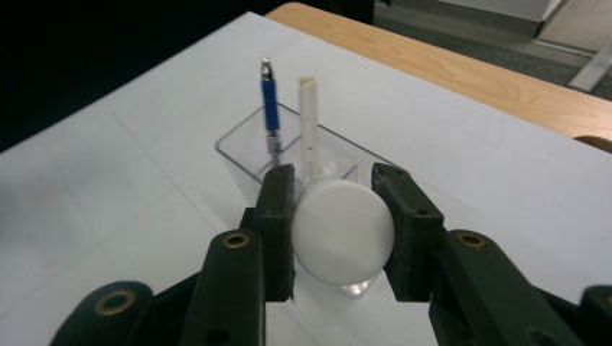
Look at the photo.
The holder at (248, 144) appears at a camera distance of 24.8 cm.
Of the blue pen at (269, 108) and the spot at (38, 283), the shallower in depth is the blue pen at (269, 108).
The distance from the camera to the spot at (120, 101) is 46.2 cm.
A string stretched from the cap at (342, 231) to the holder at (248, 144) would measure 17.7 cm.
